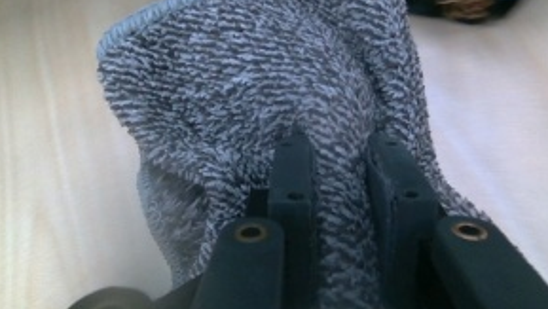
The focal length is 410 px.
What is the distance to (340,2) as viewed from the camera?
0.09 metres

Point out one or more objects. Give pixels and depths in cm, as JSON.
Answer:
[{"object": "cloth", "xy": [279, 78], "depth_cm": 8.5}]

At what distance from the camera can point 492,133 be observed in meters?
0.14

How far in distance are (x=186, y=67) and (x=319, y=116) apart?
0.097ft

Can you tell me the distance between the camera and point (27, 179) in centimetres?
18.2

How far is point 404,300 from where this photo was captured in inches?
2.70

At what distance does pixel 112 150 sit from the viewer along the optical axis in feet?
0.58

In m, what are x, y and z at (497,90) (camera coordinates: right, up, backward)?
(0.081, 0.023, -0.144)

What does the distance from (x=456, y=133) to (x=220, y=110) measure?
0.307ft

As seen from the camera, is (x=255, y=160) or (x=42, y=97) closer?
(x=255, y=160)

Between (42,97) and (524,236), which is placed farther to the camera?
(42,97)

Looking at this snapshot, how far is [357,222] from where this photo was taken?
0.252ft

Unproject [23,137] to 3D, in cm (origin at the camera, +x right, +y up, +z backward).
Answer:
(-11.1, 0.8, -19.1)

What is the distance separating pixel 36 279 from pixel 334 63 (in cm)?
14.5

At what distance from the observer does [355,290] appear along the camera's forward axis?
0.238ft

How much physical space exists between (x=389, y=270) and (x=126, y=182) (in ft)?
0.42

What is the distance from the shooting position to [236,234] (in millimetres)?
62
